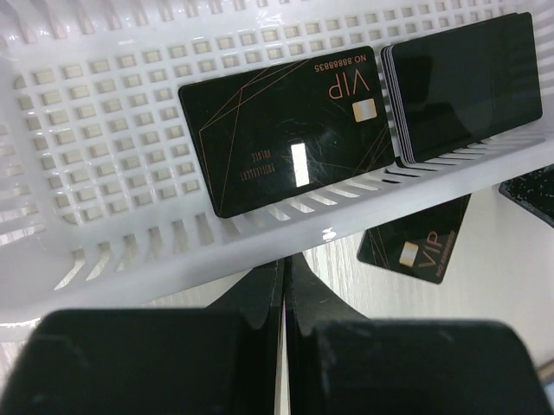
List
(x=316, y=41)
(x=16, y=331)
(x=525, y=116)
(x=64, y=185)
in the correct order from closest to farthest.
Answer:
(x=16, y=331) < (x=64, y=185) < (x=316, y=41) < (x=525, y=116)

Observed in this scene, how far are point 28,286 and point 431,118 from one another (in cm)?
17.5

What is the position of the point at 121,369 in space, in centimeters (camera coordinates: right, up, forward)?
(-1.4, -1.5, 3.0)

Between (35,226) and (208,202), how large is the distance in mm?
63

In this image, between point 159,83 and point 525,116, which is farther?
point 525,116

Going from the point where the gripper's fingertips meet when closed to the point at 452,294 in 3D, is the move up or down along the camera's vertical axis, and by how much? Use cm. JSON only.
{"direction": "down", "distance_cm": 2.7}

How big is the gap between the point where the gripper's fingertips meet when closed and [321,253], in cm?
2.0

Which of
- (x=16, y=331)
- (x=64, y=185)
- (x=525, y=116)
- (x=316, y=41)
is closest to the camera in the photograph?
(x=16, y=331)

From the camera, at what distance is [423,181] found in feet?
0.414

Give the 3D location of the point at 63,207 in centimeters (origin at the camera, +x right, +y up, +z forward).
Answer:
(-8.1, 0.0, 12.5)

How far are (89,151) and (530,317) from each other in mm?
246

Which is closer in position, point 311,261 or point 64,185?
point 64,185

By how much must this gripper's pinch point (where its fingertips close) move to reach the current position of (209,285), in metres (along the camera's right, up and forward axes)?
(-0.032, -0.014, -0.004)

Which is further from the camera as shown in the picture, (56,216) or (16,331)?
(56,216)

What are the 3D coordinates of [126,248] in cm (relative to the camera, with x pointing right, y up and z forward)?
(-6.1, -1.6, 13.2)

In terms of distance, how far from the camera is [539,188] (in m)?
0.158

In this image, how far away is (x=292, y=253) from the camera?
0.113 metres

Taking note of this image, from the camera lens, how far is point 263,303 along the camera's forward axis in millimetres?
82

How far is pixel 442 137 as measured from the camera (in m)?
0.158

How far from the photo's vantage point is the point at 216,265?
107mm

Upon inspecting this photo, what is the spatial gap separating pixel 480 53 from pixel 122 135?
166 millimetres

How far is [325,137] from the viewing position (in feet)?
0.480

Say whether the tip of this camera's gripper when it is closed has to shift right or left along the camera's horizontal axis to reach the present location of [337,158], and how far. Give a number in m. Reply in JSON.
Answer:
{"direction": "right", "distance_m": 0.024}

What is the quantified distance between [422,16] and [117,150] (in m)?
0.148

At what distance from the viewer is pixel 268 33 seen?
14.0 cm

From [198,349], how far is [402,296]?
16.0 cm

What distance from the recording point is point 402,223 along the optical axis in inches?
6.60
